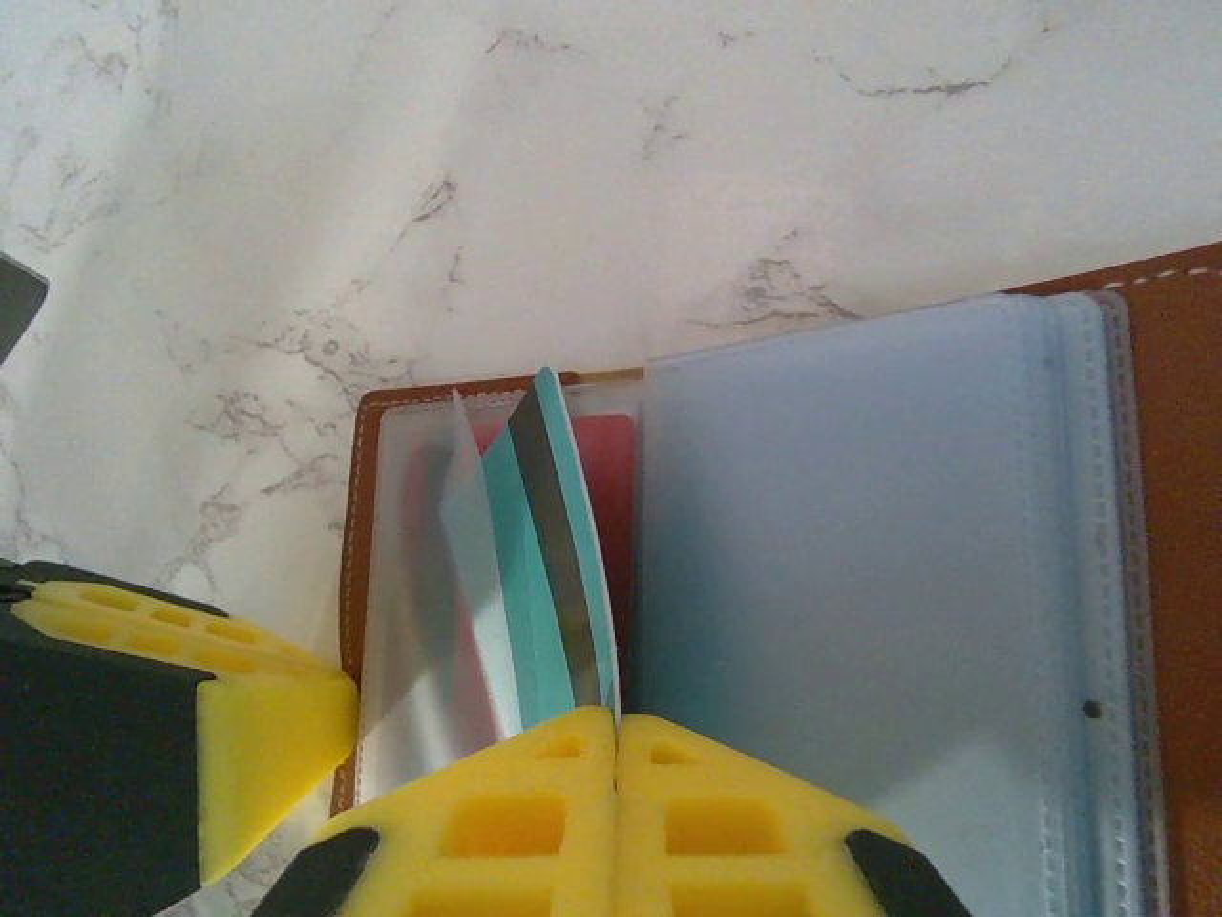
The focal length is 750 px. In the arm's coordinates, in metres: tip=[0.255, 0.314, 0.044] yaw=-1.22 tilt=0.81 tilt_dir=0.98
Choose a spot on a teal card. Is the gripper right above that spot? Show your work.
Teal card: at (556, 554)
Spot straight below the gripper: (697, 730)
Gap right in the picture ≈ -0.011 m
Gap up in the picture ≈ 0.025 m
Picture right, in the arm's axes = (cos(yaw), sin(yaw)) = (cos(-1.22), sin(-1.22)) = (0.344, -0.939)
Picture up, in the arm's axes = (-sin(yaw), cos(yaw)) = (0.939, 0.344)
Move = gap right × picture right + gap up × picture up = -0.011 × (0.344, -0.939) + 0.025 × (0.939, 0.344) = (0.020, 0.019) m
New position = tip + move = (0.255, 0.314) + (0.020, 0.019) = (0.275, 0.333) m
Distance to move = √(0.020² + 0.019²) = 0.028 m
Lined up (within 0.02 m)? 0.028 ≥ 0.02, so no
